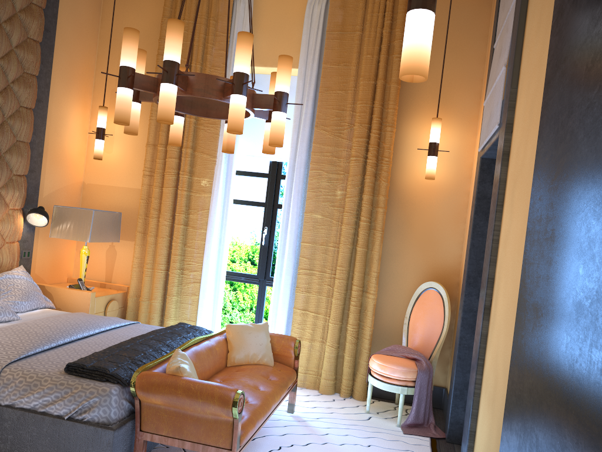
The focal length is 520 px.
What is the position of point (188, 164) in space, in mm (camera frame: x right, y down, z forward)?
(-1088, -699, 5036)

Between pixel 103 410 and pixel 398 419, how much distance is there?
2.34 m

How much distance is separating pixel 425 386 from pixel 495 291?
1633 mm

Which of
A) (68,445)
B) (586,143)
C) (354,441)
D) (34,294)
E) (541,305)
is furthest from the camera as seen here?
(34,294)

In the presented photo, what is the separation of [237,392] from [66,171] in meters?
3.53

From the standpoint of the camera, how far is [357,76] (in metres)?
4.75

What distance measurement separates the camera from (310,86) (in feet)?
16.0

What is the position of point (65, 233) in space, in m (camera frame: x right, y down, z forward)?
(-2.15, -0.03, 4.75)

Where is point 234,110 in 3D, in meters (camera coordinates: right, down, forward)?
(-0.35, -0.67, 2.76)

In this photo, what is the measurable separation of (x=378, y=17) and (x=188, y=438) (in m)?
3.81

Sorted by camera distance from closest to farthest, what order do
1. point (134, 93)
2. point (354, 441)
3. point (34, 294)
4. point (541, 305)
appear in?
1. point (541, 305)
2. point (134, 93)
3. point (354, 441)
4. point (34, 294)

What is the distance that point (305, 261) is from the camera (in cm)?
485

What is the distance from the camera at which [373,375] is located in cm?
430

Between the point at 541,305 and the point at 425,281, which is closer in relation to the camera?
the point at 541,305

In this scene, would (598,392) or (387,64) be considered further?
(387,64)

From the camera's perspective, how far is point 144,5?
5368 mm

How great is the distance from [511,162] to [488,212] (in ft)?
3.80

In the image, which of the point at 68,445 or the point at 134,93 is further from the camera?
the point at 134,93

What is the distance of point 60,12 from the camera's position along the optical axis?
4.87m

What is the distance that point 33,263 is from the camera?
4921 millimetres

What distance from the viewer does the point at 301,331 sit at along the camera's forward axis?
192 inches

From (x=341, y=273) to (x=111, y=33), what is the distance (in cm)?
331

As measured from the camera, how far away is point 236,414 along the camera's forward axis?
2.68m
